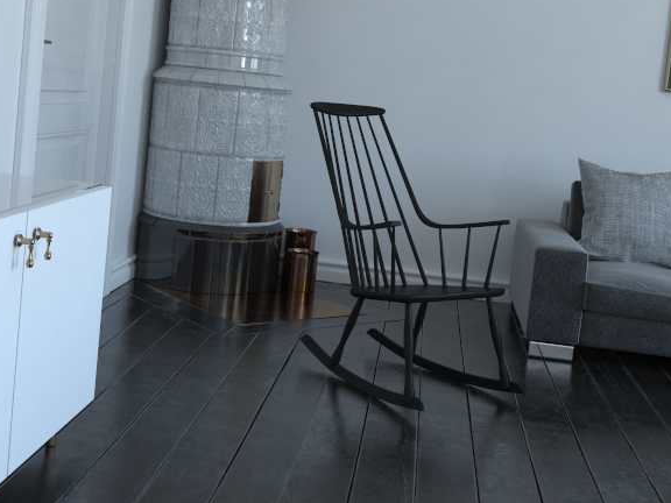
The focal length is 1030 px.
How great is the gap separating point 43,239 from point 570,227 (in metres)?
3.29

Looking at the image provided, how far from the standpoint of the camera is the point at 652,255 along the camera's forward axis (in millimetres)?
4769

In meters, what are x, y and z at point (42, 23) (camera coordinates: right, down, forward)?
(-1.03, -0.80, 3.55)

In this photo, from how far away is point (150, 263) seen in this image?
16.7 feet

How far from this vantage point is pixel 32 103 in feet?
11.7

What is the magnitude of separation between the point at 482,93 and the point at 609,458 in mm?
2604

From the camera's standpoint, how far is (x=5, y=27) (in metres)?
3.32

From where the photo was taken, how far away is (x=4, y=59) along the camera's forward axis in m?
3.35

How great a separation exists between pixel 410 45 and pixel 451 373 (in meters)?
2.12

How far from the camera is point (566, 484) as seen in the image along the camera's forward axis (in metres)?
3.03

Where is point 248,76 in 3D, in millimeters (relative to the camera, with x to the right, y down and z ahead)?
(-422, -854, 4936)

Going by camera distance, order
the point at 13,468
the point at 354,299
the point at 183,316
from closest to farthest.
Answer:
the point at 13,468 → the point at 183,316 → the point at 354,299

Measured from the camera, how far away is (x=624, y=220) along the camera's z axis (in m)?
4.77

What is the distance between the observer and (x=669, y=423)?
374cm

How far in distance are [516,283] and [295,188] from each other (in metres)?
1.34

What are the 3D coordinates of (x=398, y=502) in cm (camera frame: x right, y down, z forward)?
(17, 66, 277)

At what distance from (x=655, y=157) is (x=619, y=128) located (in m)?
0.24

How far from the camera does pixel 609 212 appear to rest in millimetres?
4802

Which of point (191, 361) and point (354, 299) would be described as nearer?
point (191, 361)

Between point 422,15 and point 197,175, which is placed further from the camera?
point 422,15

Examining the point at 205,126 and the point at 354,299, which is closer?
the point at 205,126

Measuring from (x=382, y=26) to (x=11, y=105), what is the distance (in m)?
2.50

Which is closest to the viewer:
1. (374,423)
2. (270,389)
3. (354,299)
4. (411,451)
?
(411,451)
